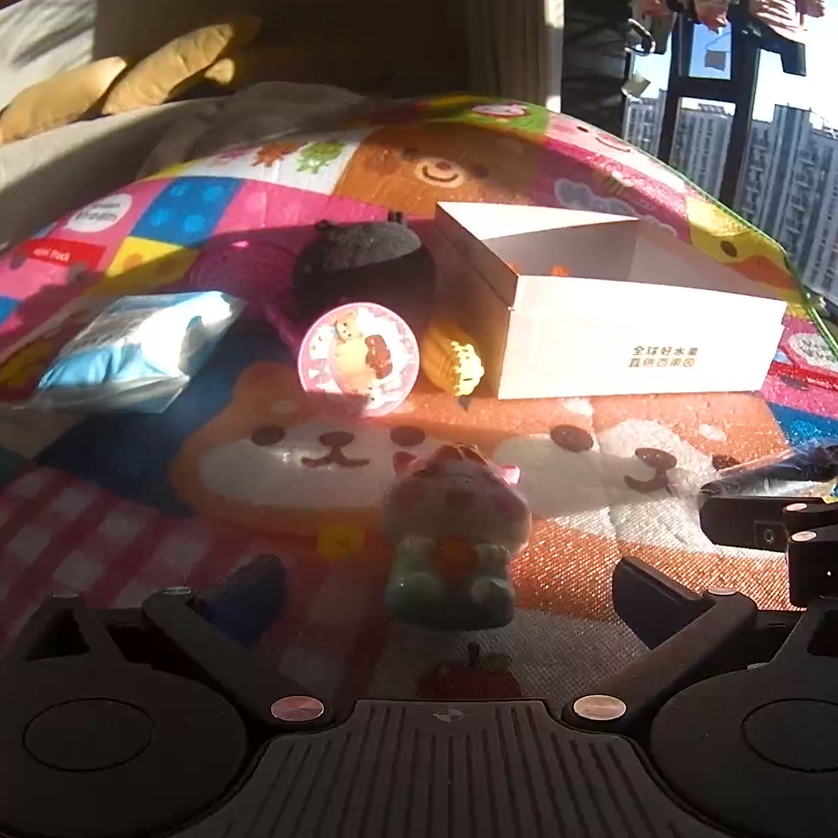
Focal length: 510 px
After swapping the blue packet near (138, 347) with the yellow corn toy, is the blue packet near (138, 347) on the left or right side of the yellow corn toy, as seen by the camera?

right

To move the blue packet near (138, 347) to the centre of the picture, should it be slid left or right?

right

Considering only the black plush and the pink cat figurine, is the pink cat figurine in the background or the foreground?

the foreground

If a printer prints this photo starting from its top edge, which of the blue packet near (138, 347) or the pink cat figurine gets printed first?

the blue packet

